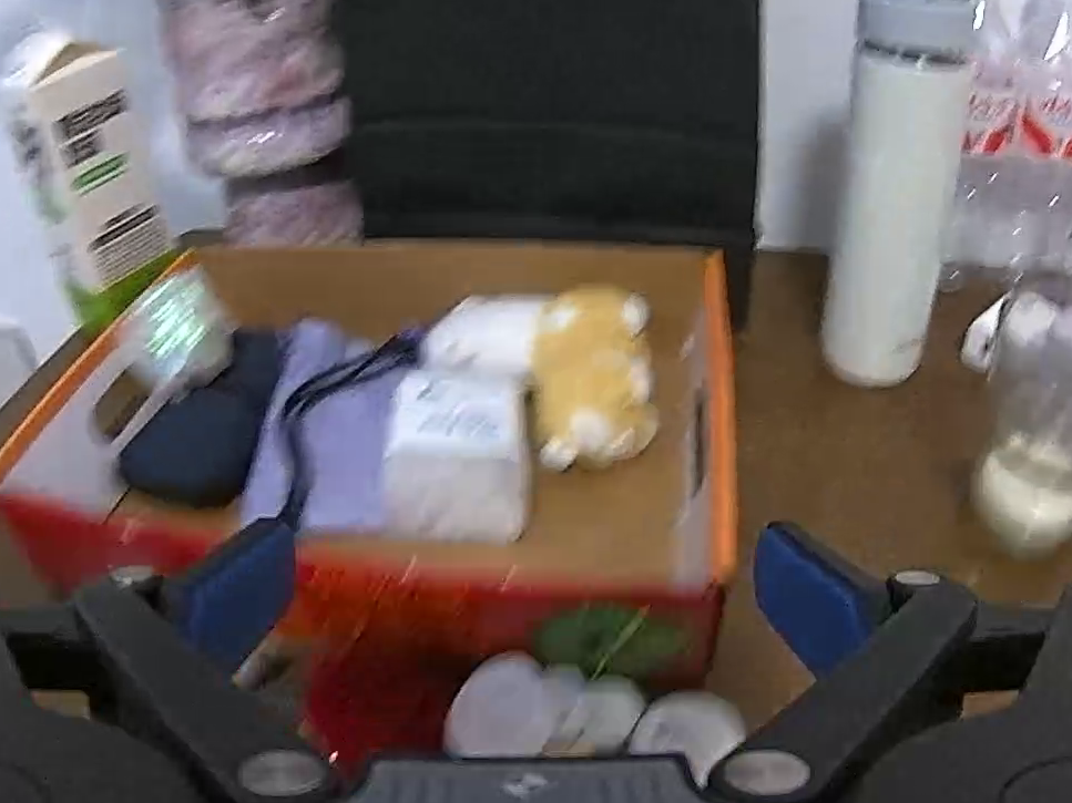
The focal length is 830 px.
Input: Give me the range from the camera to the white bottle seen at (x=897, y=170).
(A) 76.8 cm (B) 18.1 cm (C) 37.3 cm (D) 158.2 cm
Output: (C)
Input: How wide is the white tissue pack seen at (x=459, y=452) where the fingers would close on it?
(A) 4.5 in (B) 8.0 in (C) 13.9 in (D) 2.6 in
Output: (D)
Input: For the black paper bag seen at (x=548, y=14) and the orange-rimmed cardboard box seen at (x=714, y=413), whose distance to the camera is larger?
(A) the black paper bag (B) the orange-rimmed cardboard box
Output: (A)
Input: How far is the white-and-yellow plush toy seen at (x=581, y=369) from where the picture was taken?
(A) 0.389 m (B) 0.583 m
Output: (A)
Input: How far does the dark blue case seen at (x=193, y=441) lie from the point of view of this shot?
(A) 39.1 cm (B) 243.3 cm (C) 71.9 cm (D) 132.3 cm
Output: (A)
